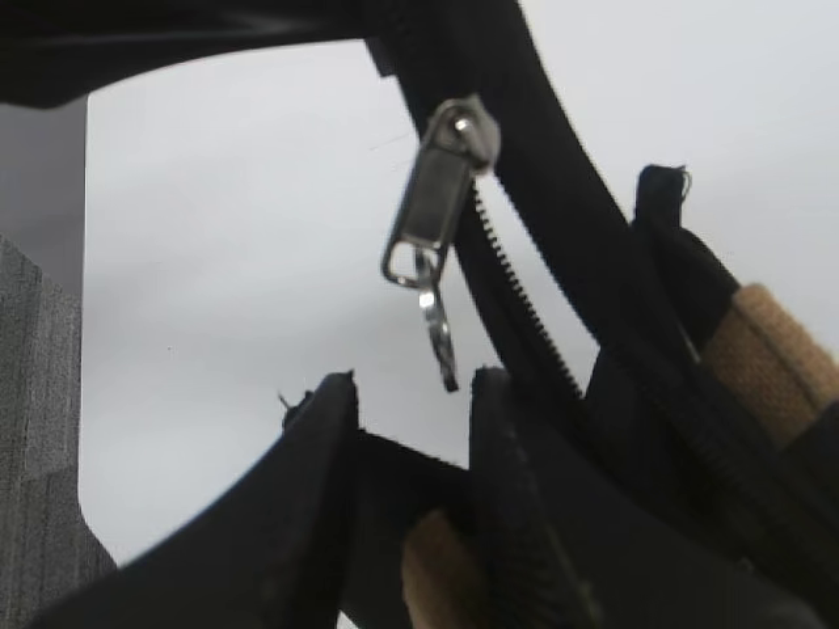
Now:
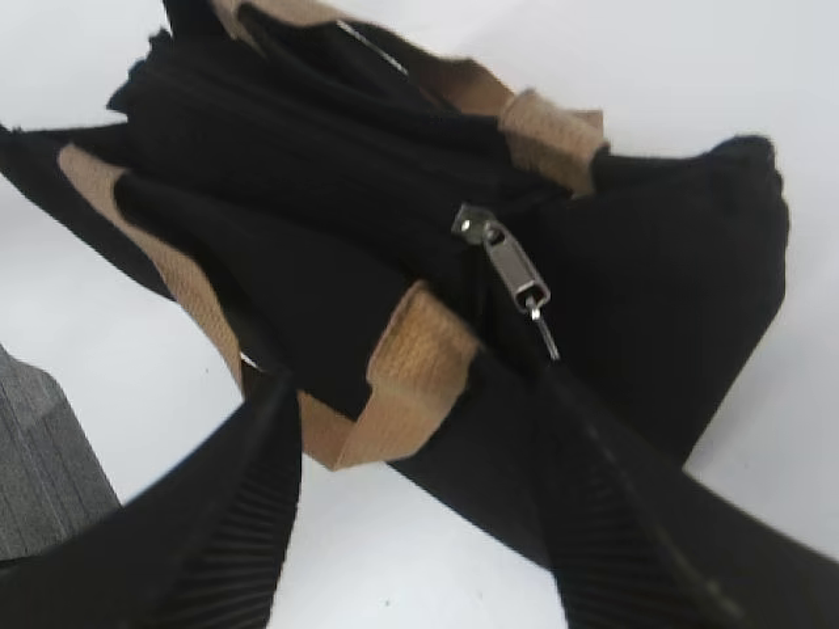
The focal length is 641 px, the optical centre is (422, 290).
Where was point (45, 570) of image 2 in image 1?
on the gripper
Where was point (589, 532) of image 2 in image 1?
on the gripper
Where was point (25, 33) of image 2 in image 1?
[238, 135]
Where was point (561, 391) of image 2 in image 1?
on the gripper
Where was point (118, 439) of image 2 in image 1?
out of view
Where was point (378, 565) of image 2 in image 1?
out of view
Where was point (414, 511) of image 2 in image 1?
out of view
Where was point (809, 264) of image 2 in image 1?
out of view
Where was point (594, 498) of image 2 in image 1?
on the gripper
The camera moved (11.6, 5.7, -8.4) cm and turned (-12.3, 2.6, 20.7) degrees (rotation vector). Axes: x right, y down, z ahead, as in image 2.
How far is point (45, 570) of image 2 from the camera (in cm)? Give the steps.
Match in image 1: it moves with the camera, so can't triangulate
Depth ≈ 6.3 cm
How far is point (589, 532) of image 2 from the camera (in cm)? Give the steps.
Match in image 1: it moves with the camera, so can't triangulate
Depth ≈ 8.9 cm
